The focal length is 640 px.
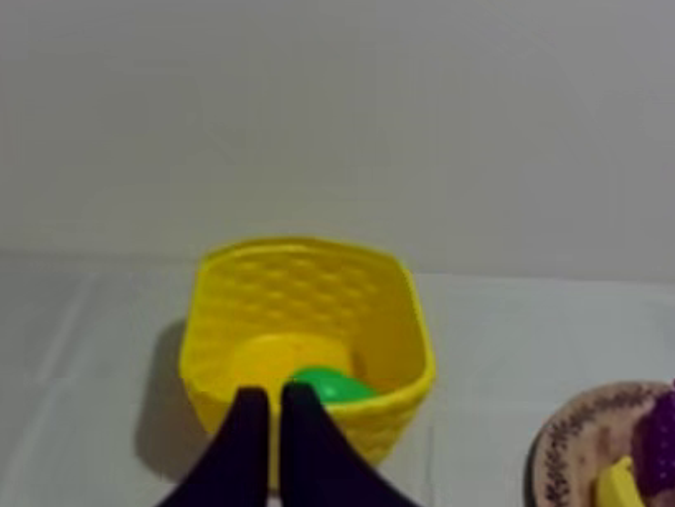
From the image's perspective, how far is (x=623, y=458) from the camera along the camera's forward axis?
1.707 feet

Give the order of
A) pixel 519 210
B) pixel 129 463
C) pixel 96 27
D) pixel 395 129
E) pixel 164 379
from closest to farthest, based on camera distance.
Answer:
pixel 129 463
pixel 164 379
pixel 96 27
pixel 395 129
pixel 519 210

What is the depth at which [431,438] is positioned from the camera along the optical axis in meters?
0.565

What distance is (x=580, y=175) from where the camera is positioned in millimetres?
751

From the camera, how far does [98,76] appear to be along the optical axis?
66.1 cm

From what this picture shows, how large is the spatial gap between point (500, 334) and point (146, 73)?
494mm

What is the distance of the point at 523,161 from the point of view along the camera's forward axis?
739 millimetres

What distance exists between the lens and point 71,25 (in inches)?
24.86

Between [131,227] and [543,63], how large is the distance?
52.6 centimetres

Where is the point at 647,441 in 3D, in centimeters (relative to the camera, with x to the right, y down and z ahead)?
(30.1, 17.5, 54.0)

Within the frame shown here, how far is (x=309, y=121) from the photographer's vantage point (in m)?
0.704

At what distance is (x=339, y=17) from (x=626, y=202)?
17.02 inches

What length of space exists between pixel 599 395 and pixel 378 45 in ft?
1.433

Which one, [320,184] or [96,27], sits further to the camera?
[320,184]

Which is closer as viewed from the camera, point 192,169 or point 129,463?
point 129,463

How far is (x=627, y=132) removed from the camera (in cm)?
72.7

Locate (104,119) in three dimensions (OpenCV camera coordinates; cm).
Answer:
(-26.3, -15.5, 68.5)

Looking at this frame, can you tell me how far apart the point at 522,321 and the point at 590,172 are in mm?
204

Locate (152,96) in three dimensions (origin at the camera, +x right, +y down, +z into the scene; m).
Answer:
(-0.204, -0.177, 0.678)

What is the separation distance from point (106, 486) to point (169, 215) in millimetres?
362

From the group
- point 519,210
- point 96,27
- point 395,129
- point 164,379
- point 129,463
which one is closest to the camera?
point 129,463

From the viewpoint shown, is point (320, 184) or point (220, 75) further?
point (320, 184)

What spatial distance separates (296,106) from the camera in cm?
69.6
